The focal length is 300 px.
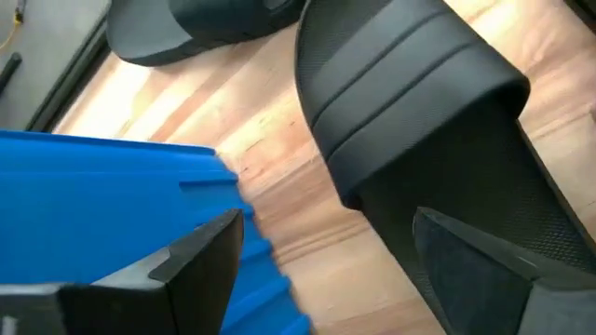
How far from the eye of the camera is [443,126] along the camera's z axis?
0.439ft

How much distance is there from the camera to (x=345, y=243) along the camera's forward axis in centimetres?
21.2

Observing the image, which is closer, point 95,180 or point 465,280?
point 465,280

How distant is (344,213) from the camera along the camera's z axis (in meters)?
0.212

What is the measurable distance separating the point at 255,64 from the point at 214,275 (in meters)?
0.204

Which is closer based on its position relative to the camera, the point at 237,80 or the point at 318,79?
the point at 318,79

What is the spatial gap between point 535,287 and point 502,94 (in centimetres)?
9.8

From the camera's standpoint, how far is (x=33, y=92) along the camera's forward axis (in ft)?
7.200

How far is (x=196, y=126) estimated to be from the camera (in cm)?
28.2

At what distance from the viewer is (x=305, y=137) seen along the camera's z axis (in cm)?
22.5

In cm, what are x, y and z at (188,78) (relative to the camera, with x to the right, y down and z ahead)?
(-11.0, -8.5, 28.6)

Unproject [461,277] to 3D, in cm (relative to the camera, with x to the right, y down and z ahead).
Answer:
(4.2, 2.9, 7.9)

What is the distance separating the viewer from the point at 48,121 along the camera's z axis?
0.396 m

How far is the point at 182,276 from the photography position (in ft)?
0.205

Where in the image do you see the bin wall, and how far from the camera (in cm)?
[102, 186], 15.6 cm

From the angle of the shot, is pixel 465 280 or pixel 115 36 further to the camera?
pixel 115 36

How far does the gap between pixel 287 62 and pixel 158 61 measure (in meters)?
0.141
